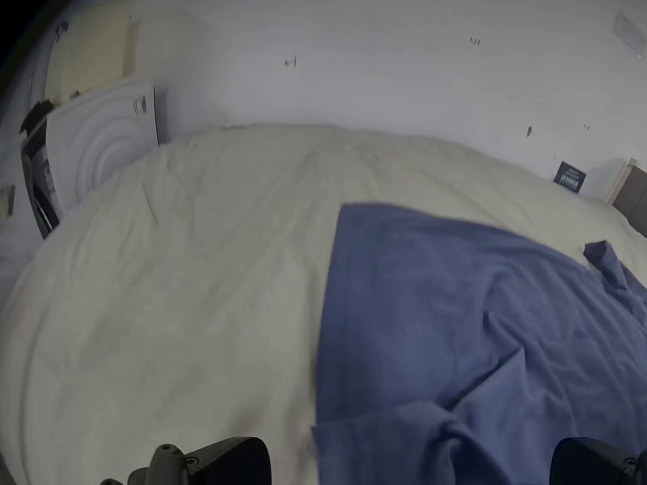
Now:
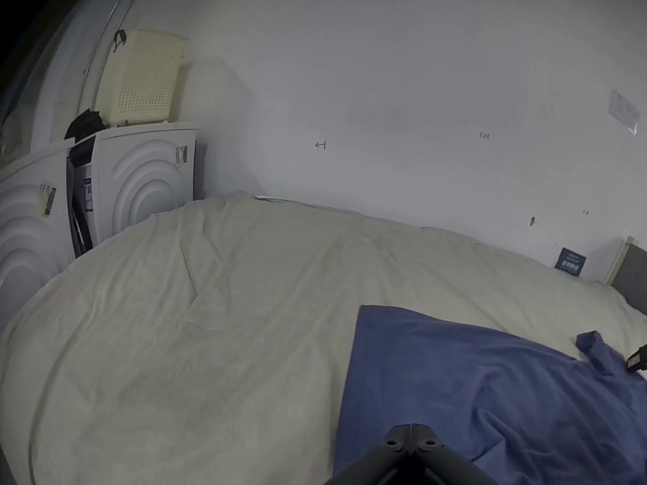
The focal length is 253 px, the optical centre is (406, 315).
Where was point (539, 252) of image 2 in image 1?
[536, 165]
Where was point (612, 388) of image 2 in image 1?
[625, 303]
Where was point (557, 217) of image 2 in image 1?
[556, 130]
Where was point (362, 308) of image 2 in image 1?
[344, 207]
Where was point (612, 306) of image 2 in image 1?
[614, 225]
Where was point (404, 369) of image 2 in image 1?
[397, 268]
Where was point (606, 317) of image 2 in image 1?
[611, 234]
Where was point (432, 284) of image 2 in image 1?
[424, 184]
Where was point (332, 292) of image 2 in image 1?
[309, 195]
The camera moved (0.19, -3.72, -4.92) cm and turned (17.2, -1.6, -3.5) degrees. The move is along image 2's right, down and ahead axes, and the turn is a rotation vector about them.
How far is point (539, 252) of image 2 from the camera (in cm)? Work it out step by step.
Match in image 1: (536, 165)
Lens distortion: too large to triangulate
Depth by eye ≈ 110.7 cm
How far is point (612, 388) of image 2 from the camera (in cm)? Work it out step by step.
Match in image 1: (625, 303)
Lens distortion: too large to triangulate
Depth by eye ≈ 35.6 cm
